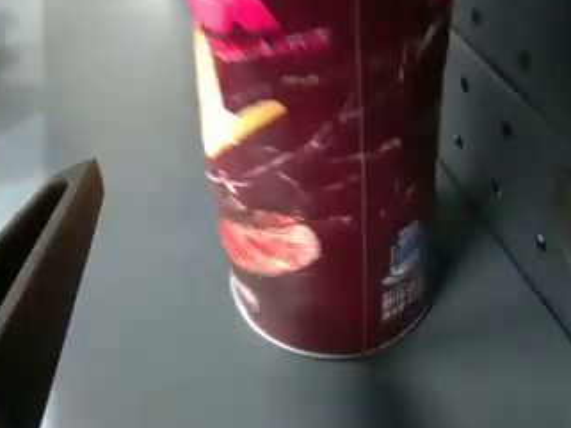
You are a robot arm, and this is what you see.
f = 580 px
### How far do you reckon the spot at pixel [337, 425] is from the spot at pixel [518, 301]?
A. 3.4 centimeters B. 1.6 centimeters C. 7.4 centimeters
C

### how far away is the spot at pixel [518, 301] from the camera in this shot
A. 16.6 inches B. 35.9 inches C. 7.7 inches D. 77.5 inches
C

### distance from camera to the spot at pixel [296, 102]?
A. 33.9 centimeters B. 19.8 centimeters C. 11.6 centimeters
C

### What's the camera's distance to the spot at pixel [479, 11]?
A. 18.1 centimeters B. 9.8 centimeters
A

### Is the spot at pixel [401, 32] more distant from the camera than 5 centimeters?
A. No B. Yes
B

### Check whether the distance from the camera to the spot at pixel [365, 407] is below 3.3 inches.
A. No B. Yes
A

